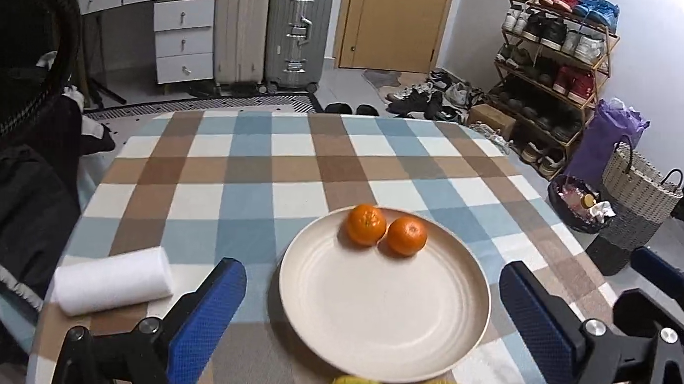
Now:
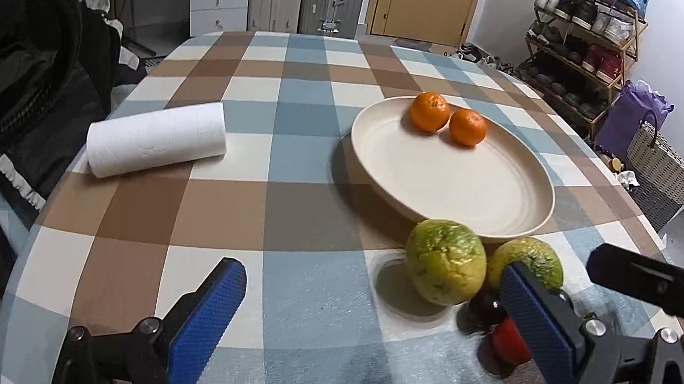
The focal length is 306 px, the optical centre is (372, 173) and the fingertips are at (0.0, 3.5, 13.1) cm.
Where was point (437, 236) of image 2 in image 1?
out of view
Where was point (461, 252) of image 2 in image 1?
out of view
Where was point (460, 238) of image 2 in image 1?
out of view
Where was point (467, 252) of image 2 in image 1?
out of view
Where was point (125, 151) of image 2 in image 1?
[88, 299]
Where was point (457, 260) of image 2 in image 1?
out of view
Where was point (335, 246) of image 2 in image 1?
out of view
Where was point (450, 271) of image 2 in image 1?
out of view
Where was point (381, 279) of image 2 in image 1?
out of view
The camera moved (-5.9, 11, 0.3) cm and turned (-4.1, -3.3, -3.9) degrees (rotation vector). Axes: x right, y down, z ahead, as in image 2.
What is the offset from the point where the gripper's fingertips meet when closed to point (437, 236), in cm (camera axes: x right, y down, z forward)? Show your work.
Same point in image 1: out of view, so can't triangulate
Depth by eye ≈ 18.3 cm
Right of the camera ≈ 4.0 cm
Down from the camera ≈ 3.9 cm
Offset = (right, down, depth) - fingertips = (4.0, 3.9, 18.3) - (0.0, 3.5, 13.1) = (4.0, 0.4, 5.2) cm
Is that point where the fingertips would close? no
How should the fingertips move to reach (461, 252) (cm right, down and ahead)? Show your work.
Same point in image 1: out of view, so can't triangulate
Depth by eye ≈ 17.5 cm
Right of the camera ≈ 5.4 cm
Down from the camera ≈ 4.8 cm
Offset = (right, down, depth) - fingertips = (5.4, 4.8, 17.5) - (0.0, 3.5, 13.1) = (5.4, 1.3, 4.4) cm
Is that point where the fingertips would close? no
